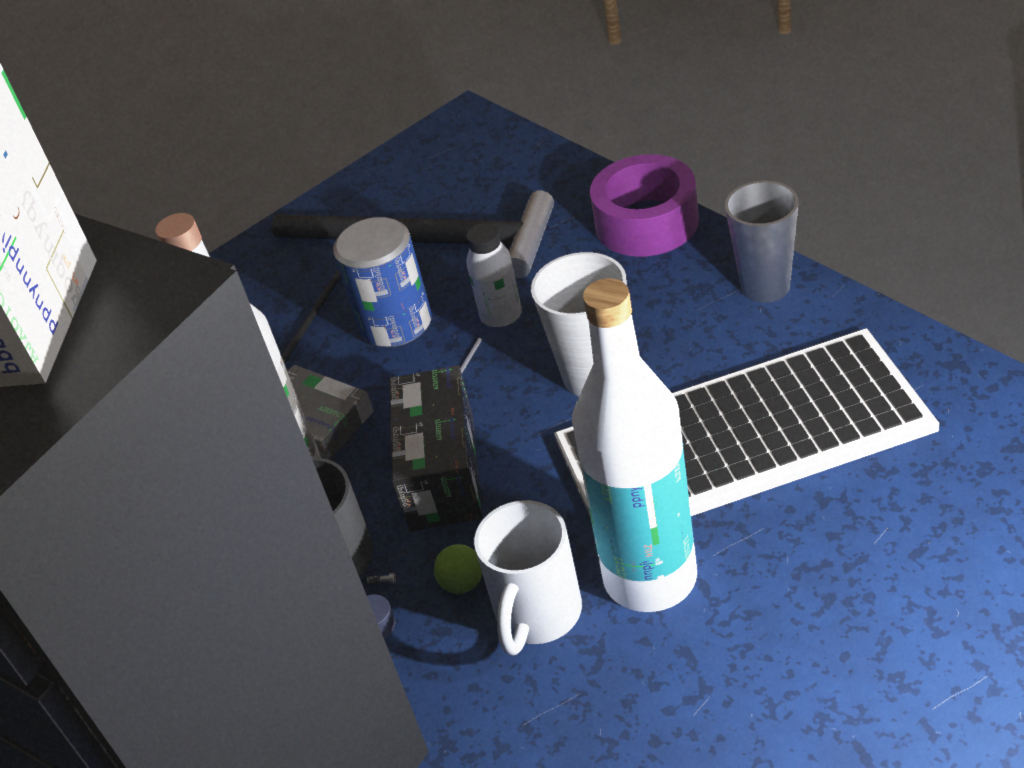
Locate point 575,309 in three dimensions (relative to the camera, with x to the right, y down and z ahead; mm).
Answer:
(58, -68, 1255)

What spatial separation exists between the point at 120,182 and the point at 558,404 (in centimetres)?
206.6

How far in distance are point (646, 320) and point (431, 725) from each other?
1.526ft

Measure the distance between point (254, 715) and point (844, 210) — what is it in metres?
1.98

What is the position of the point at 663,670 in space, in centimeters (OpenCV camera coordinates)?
(11.5, 21.7, 103.5)

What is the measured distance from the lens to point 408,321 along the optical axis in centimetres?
132.7

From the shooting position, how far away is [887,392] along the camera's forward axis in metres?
1.18

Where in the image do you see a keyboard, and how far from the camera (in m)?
[787, 420], 1.170 m

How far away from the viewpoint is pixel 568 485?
118.2 centimetres

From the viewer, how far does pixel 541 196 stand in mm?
1438

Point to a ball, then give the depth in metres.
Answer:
[457, 569], 1.091 metres

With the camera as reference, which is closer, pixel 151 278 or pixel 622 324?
pixel 151 278

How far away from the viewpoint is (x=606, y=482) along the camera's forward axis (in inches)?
38.34

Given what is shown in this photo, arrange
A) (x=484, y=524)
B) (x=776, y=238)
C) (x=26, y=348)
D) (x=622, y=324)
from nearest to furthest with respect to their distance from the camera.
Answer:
(x=26, y=348) < (x=622, y=324) < (x=484, y=524) < (x=776, y=238)

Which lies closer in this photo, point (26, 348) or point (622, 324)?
point (26, 348)

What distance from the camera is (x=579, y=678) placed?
3.419 feet

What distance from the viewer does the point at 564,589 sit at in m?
1.04

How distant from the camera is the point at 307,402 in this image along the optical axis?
1.27 meters

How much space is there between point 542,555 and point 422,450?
137 millimetres
